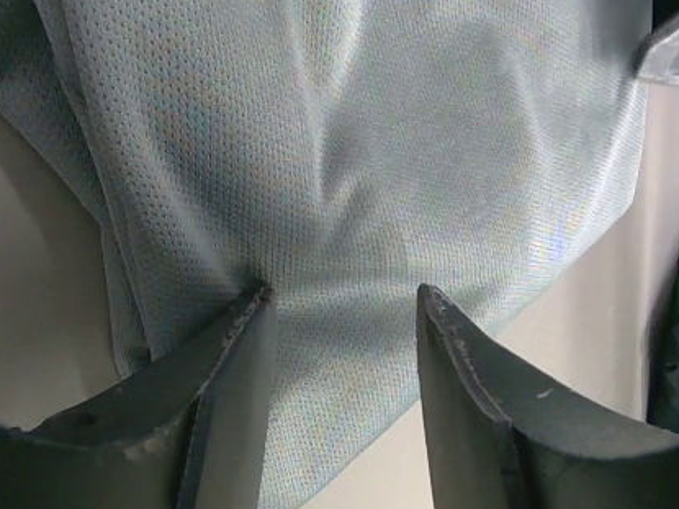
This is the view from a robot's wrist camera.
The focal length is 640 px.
From the camera, how far is point (40, 35)? ~10.8 centimetres
Depth to point (105, 72), please. ~10.8 centimetres
Camera-to-point (620, 15) range? ~20.5 centimetres
